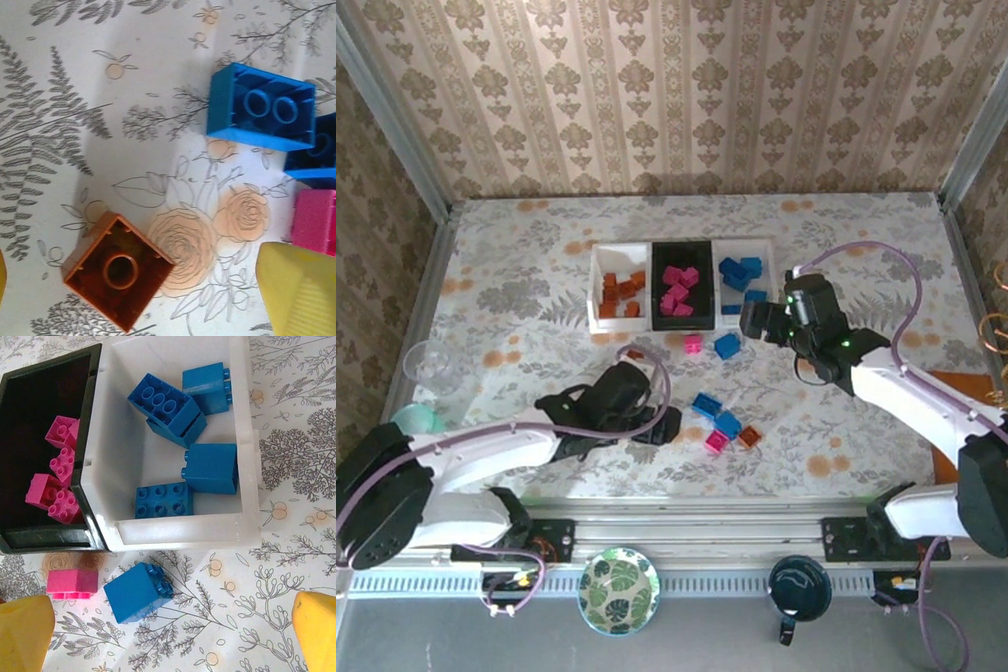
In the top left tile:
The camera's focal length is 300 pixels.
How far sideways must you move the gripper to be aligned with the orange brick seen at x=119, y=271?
4 mm left

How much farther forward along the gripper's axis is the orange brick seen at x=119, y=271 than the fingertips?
20 mm

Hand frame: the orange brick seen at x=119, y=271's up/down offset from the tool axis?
26 mm down

